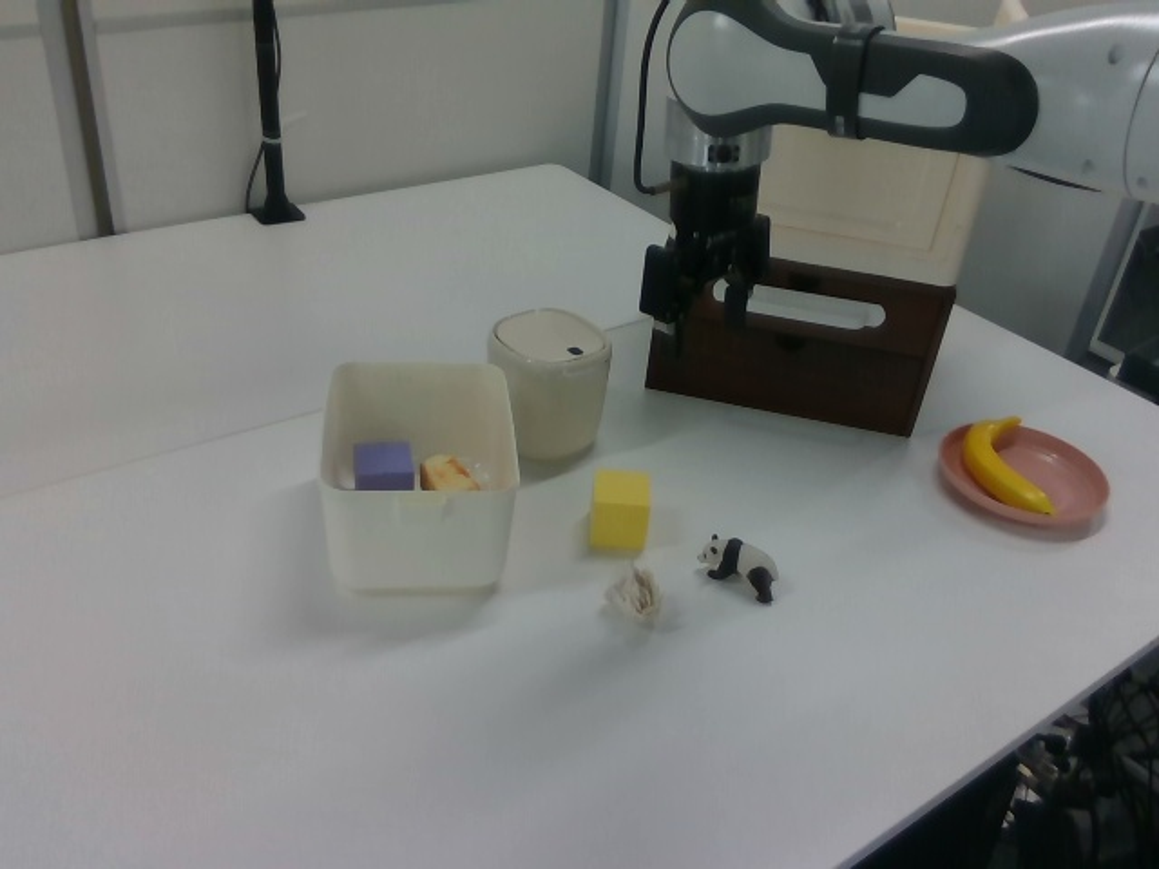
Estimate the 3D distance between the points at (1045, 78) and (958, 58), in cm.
4.9
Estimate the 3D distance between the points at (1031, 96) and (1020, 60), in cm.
2.1
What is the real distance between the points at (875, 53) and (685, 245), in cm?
28.8
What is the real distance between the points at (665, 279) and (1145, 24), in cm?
39.6
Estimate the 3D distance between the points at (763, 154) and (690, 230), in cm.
8.4
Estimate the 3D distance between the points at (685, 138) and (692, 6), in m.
0.15
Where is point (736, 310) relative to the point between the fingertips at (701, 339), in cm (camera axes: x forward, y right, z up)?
1.7, 3.3, 2.8
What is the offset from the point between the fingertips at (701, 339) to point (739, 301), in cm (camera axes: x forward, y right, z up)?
1.0, 3.6, 3.6
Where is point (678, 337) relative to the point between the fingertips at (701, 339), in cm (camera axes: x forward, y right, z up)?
-4.6, -2.5, -0.2
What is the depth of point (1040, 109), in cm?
62.6
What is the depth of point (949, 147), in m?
0.66
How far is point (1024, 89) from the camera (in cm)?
62.1
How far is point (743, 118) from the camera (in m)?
0.74
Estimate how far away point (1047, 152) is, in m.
0.64
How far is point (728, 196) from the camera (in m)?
0.89
